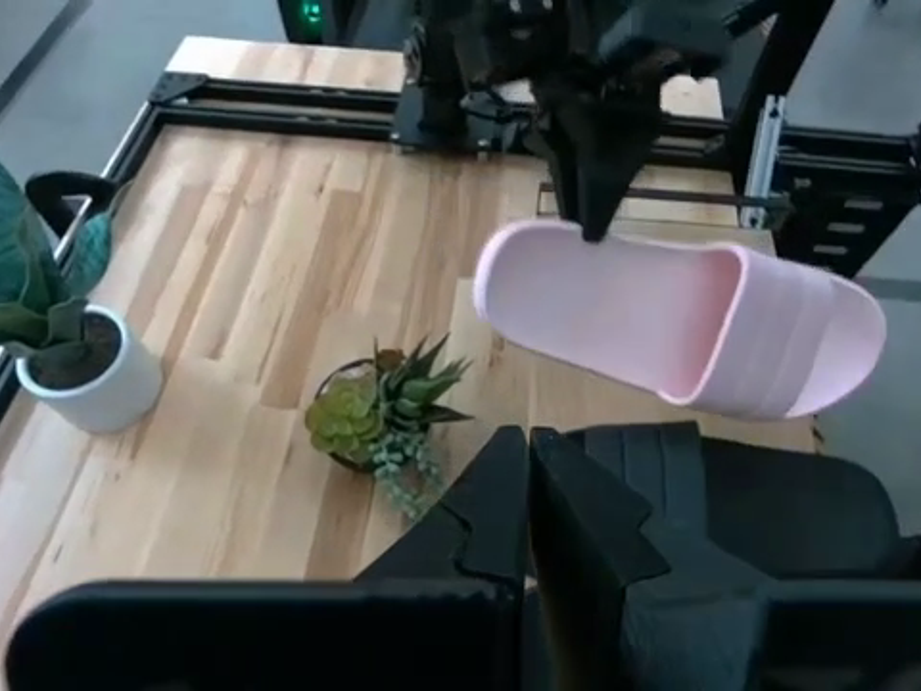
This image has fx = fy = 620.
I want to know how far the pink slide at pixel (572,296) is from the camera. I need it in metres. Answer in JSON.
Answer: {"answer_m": 0.345}
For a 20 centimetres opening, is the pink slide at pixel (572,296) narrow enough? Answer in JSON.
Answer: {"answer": true}
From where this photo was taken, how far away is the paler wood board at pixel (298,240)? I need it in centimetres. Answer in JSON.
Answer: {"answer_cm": 71.1}
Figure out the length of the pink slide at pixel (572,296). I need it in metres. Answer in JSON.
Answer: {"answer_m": 0.230}
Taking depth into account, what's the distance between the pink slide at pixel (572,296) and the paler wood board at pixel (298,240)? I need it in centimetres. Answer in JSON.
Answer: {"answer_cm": 45.9}
